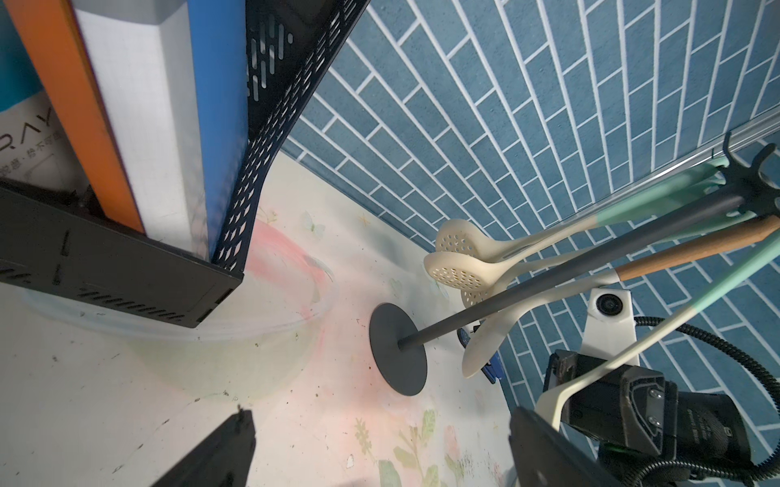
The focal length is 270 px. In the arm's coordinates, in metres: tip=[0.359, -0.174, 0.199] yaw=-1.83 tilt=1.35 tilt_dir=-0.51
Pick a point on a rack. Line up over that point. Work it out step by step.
Rack: pixel (69, 254)
Going straight down, the gripper lands at: (174, 477)
Gap right in the image ≈ -0.114 m
Gap up in the image ≈ 0.079 m
Image right, in the arm's axes = (cos(yaw), sin(yaw)) = (cos(-1.83), sin(-1.83)) = (-0.256, -0.967)
Image up, in the arm's axes = (-sin(yaw), cos(yaw)) = (0.967, -0.256)
Move = gap right · image right + gap up · image up = -0.114 · (-0.256, -0.967) + 0.079 · (0.967, -0.256) = (0.106, 0.090) m
Goal = tip + move = (0.359, -0.174) + (0.106, 0.090) = (0.465, -0.084) m
Distance to move = √(0.106² + 0.090²) = 0.139 m
Lined up already (within 0.02 m)? 0.139 ≥ 0.02, so no
